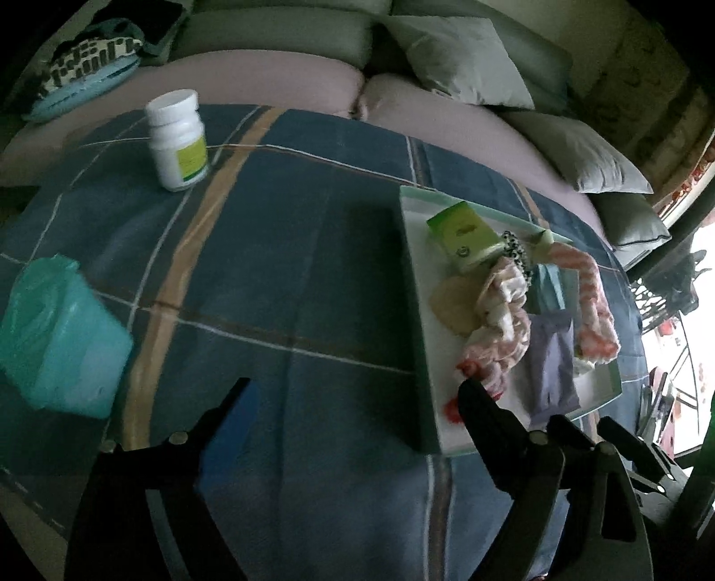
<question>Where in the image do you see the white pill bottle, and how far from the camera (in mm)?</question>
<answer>column 178, row 138, 176 mm</answer>
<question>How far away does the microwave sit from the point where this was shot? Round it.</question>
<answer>I can't see the microwave here.</answer>
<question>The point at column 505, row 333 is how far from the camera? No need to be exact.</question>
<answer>Roughly 184 mm from the viewpoint.</answer>
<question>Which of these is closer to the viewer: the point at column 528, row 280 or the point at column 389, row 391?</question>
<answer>Pretty sure it's the point at column 389, row 391.</answer>
